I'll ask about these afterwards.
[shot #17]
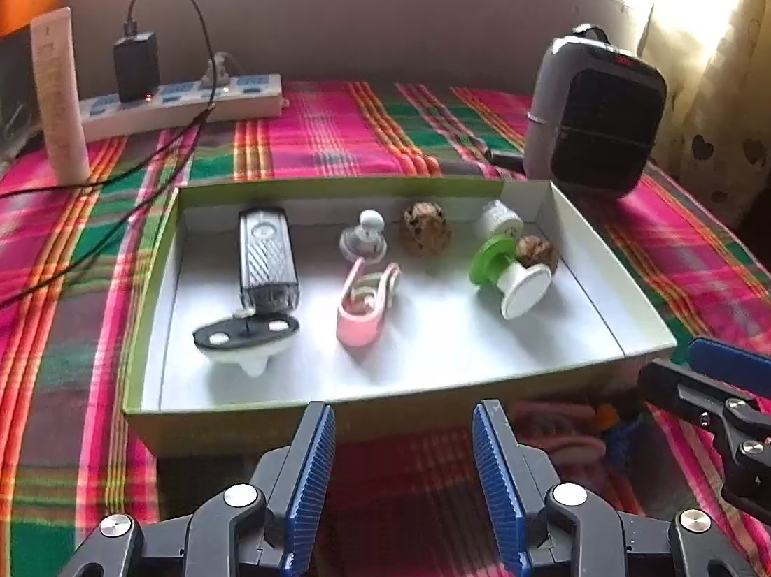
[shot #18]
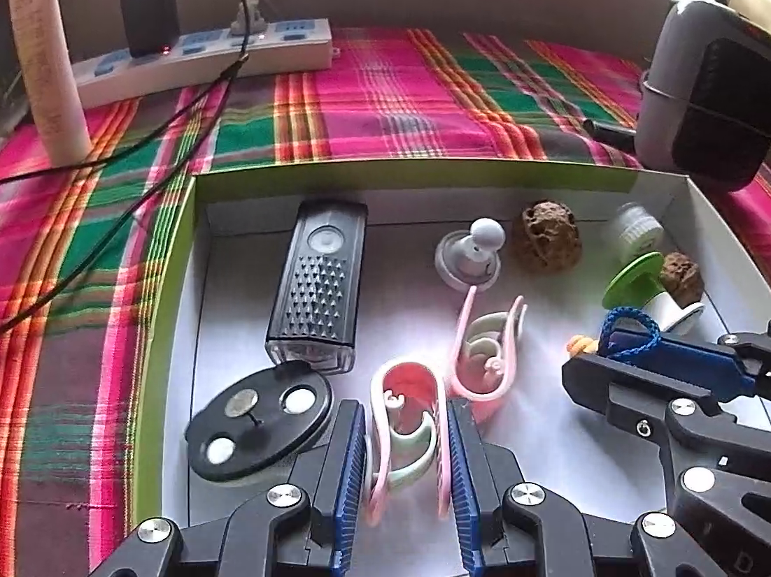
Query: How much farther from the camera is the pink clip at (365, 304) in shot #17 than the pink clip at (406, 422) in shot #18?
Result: 7.9 centimetres.
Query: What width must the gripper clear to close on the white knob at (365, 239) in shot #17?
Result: 2.3 centimetres.
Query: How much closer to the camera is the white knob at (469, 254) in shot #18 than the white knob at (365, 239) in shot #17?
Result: 7.0 centimetres.
